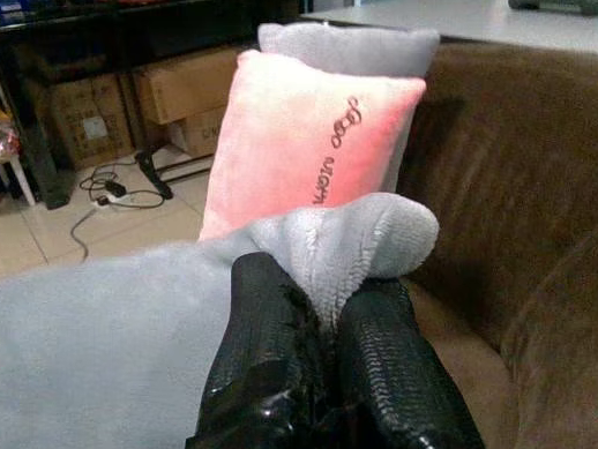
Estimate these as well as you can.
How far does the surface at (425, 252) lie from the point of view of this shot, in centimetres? 8.3
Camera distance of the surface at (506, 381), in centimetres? 62.6
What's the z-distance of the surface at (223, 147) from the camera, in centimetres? 66.4
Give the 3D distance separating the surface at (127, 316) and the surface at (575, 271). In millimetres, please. 534
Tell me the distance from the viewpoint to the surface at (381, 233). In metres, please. 0.078
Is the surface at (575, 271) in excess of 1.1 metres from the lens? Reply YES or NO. NO.
